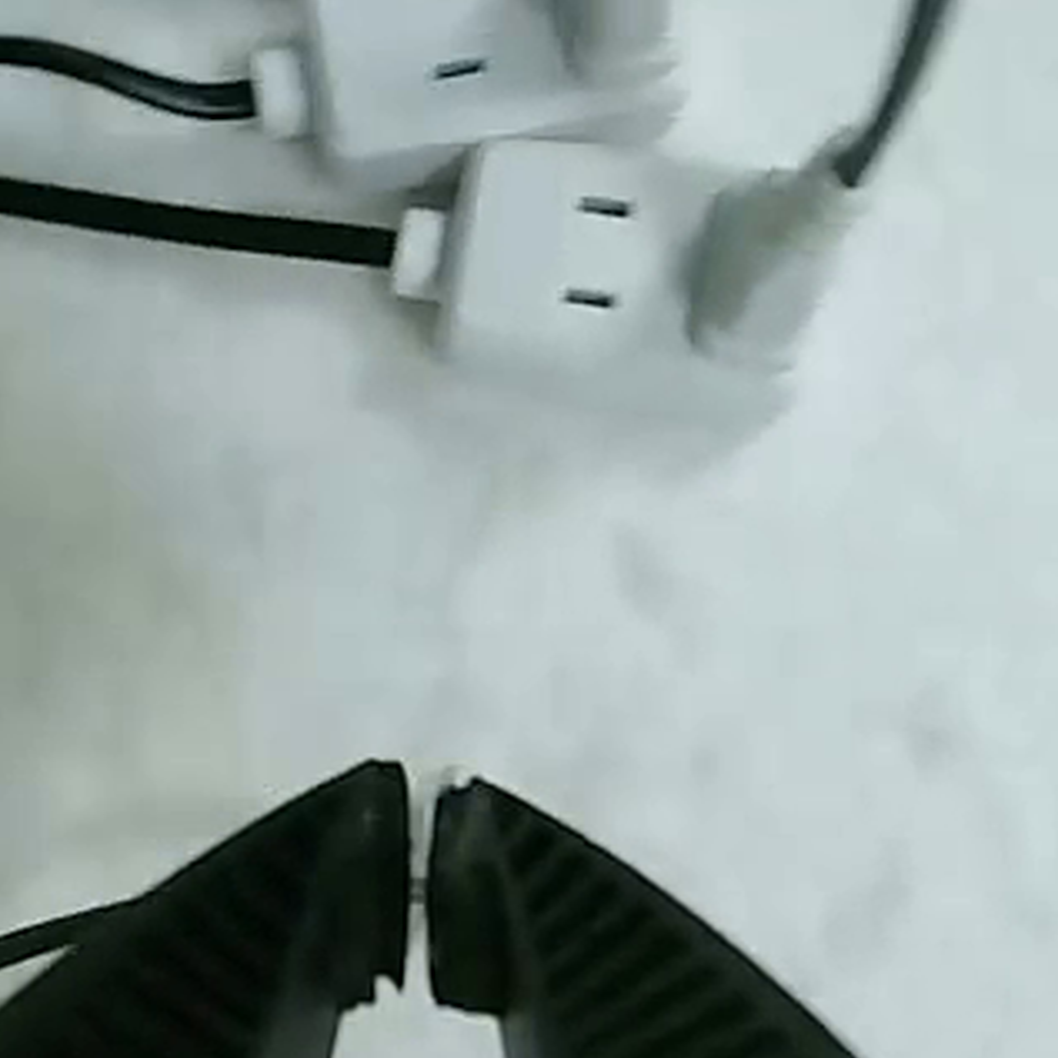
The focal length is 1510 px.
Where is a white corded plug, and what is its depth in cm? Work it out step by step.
Position in the image: (635, 282)
Opposite edges: (611, 405), (630, 153)
Size in pixels = sqrt((630 - 611)^2 + (405 - 153)^2) = 253 px
Actual size ≈ 3.2 cm
Depth = focal length * actual size / size in pixels = 1510 * 3.2 / 253 = 19.1 cm
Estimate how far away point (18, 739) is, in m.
0.206
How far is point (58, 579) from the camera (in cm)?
20.7
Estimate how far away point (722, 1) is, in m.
0.211
